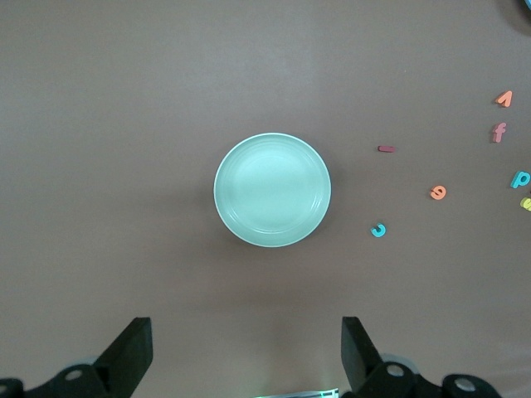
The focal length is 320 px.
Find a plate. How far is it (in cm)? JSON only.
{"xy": [271, 182], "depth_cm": 56.4}
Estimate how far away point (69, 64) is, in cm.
50.5
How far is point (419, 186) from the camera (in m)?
0.578
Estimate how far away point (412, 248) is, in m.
0.608
